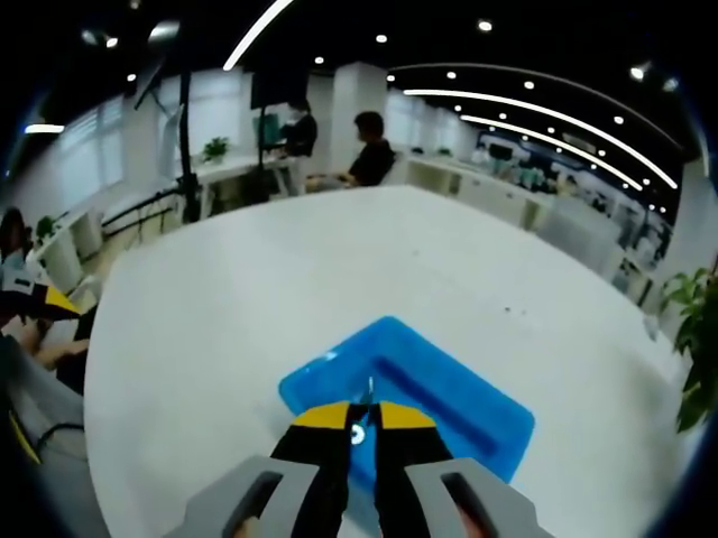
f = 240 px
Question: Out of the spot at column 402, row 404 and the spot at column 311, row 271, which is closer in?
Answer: the spot at column 402, row 404

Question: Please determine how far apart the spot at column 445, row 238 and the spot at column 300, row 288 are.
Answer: 369 millimeters

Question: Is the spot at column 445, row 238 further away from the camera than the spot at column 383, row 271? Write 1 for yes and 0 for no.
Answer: 1

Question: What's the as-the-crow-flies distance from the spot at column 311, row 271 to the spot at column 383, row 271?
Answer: 115 millimeters

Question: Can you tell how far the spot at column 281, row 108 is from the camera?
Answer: 2487 millimeters

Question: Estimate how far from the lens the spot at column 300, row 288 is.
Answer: 327 millimeters

